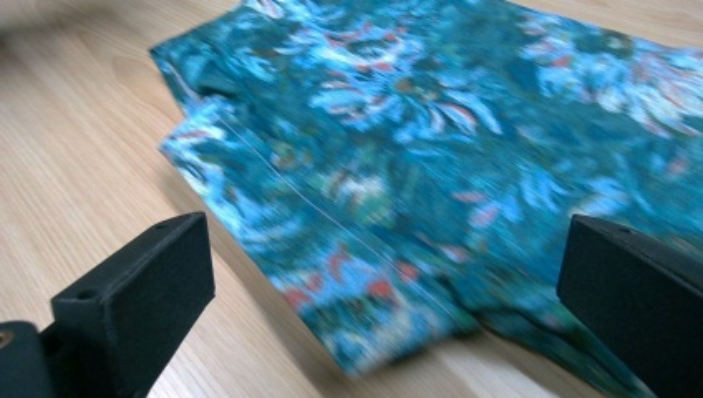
Hey, which is nearer the camera, the spot at pixel (269, 294) or the spot at pixel (50, 211)?
Answer:
The spot at pixel (269, 294).
Is distance camera to the cloth located at (431, 166) smaller than 0.09 m? Reply YES or NO.
Answer:
NO.
How far apart are the spot at pixel (337, 368) and the cloth located at (431, 166) in real space, point to point? No need to be exact.
Answer:
0.10 m.
Camera distance of the spot at pixel (317, 194)? No need to be exact.
Answer:
0.16 m.
What depth does the camera see the spot at pixel (249, 140) at? No need to be exact.
Answer:
0.17 m.
